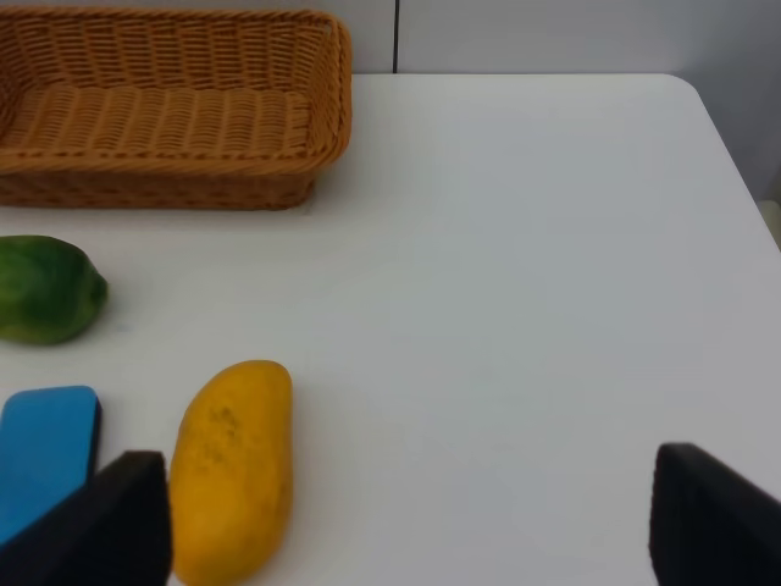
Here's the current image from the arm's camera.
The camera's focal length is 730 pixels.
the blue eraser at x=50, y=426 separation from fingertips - 34.1 cm
